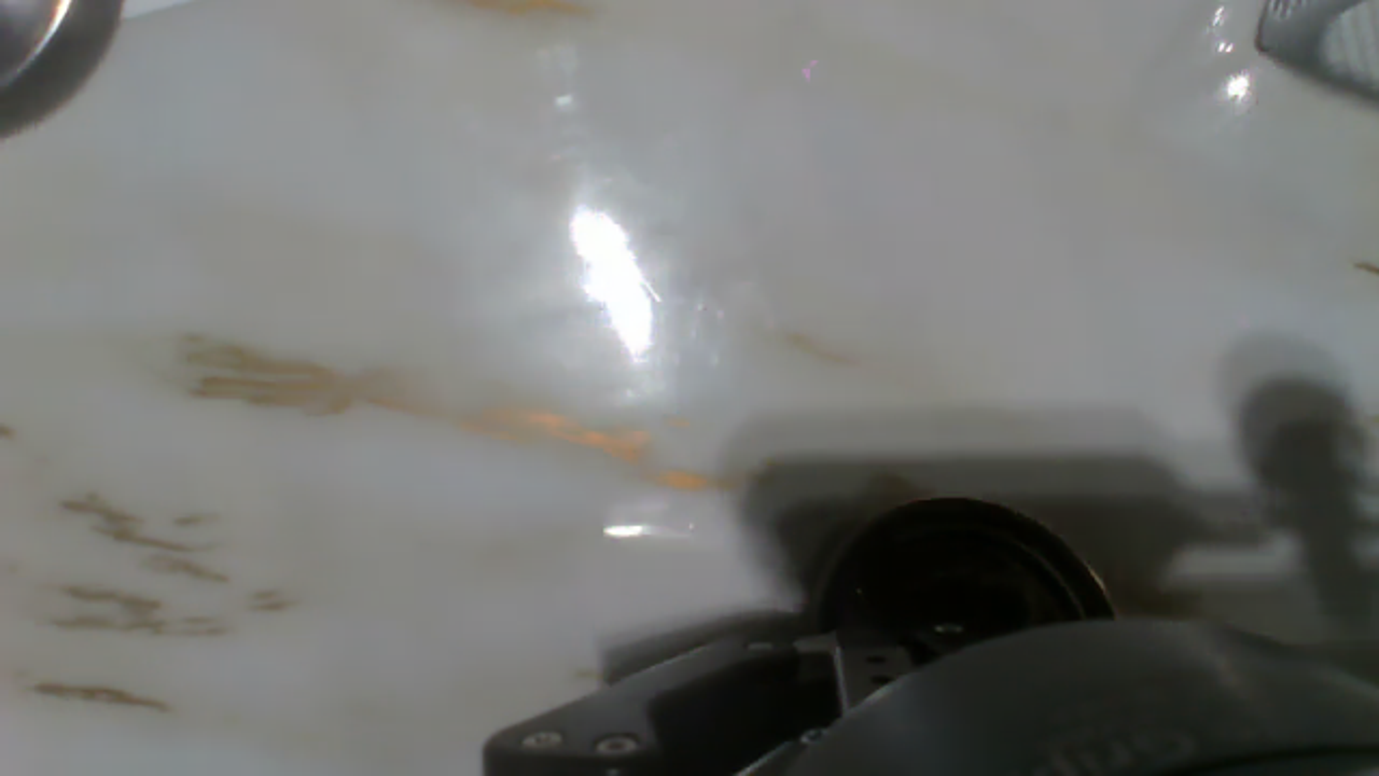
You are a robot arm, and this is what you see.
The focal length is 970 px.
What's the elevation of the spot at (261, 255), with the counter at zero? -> 0.0 cm.
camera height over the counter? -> 21.3 cm.
